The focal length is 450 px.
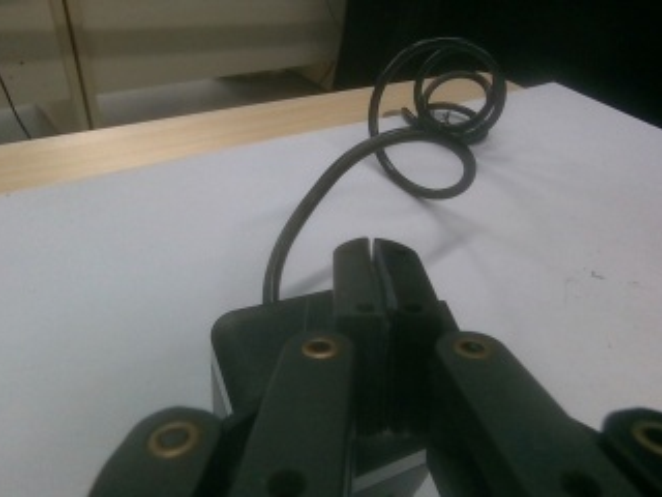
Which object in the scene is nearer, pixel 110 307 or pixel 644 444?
pixel 644 444

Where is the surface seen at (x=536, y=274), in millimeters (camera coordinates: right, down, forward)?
(123, 15, 269)

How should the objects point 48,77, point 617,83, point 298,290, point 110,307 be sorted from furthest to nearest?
point 48,77
point 617,83
point 298,290
point 110,307

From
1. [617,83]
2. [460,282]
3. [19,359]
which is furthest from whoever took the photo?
[617,83]

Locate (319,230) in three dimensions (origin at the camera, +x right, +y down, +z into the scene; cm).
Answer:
(-0.7, -1.1, 26.9)

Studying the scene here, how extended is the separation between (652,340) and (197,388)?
0.236 meters

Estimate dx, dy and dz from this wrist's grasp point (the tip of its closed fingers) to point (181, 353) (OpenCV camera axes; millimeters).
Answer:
(-73, 37, 79)

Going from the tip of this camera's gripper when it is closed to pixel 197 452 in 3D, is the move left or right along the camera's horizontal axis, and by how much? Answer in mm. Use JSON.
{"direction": "left", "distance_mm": 25}

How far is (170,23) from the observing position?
1.298 m

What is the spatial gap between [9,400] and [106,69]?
133.7 cm

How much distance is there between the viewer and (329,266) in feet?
0.812

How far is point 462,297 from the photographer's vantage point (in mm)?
245

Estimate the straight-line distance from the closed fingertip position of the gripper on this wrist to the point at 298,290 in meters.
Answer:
0.120

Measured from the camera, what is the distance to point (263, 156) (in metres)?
0.323

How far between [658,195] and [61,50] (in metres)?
1.342

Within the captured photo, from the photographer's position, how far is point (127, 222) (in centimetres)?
24.9

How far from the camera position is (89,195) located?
26.2 centimetres

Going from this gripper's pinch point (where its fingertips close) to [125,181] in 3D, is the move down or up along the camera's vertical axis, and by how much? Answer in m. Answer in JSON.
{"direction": "up", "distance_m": 0.050}

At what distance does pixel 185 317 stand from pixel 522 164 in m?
0.302

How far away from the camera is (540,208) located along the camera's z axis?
33.0cm

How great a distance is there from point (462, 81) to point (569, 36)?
0.537m

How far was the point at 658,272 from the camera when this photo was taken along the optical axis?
0.955 feet

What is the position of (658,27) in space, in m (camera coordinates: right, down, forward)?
(0.559, -0.376, 0.765)

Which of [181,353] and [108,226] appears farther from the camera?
[108,226]

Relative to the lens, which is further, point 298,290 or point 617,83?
point 617,83

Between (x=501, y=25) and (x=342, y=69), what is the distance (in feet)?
2.176

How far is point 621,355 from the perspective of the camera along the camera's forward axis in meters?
0.231
